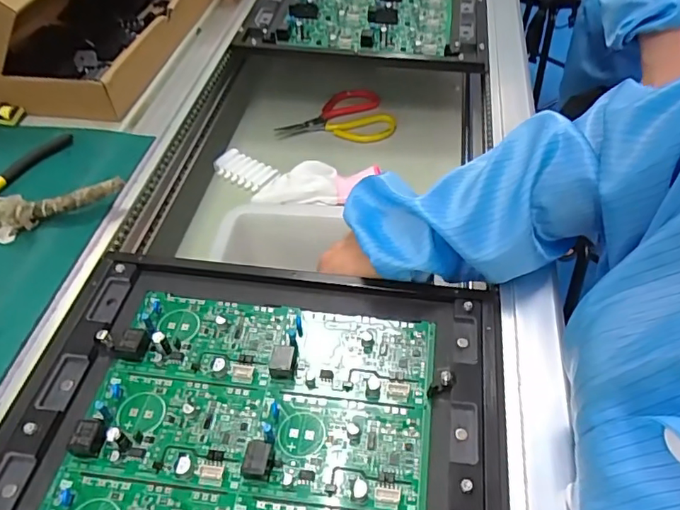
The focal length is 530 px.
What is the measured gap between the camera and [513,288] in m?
0.413

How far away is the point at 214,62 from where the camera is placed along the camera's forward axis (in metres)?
0.636

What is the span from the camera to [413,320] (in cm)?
40.3

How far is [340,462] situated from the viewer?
339 millimetres

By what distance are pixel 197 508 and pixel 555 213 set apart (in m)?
0.317

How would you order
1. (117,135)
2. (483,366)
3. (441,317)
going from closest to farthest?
(483,366), (441,317), (117,135)

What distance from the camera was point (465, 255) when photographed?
1.289 feet

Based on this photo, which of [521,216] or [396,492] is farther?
[521,216]

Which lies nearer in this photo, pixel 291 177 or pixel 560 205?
pixel 560 205

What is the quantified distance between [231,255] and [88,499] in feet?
0.857

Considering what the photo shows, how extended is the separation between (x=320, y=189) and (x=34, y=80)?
0.296 metres

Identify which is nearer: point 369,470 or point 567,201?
point 369,470

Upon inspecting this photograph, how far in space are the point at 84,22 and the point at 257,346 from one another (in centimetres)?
49.8

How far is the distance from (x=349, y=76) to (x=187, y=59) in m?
0.209

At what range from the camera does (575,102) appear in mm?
929

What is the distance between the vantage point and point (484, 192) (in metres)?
0.395

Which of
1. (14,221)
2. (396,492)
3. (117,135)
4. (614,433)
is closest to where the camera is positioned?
(614,433)

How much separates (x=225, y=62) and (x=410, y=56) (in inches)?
8.79

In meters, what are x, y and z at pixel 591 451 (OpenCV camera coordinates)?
(0.119, 0.093, 0.242)

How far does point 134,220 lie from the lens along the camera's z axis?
49.5 cm

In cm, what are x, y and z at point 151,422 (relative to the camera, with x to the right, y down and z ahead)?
(-12.4, 11.2, 36.1)

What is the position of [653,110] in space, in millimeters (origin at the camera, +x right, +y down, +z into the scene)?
(201, -92, 327)

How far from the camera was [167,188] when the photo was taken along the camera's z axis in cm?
54.4
